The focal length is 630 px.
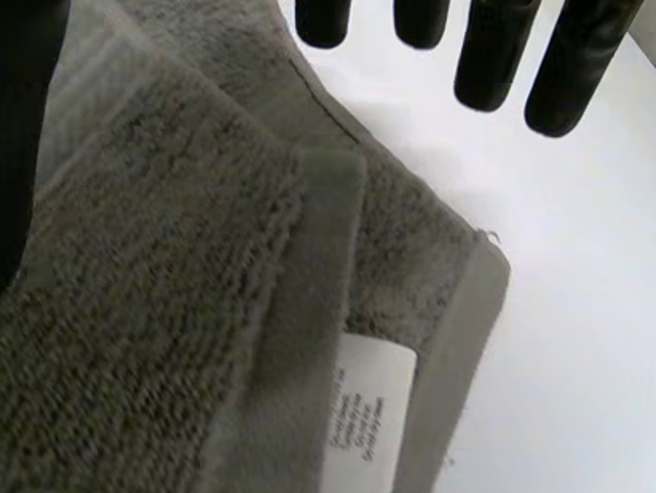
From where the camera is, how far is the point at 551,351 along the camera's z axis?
27.2cm

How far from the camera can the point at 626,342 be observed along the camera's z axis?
0.973ft

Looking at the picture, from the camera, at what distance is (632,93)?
0.469 m

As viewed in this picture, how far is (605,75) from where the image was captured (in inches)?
18.02

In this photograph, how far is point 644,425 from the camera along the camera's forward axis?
277mm
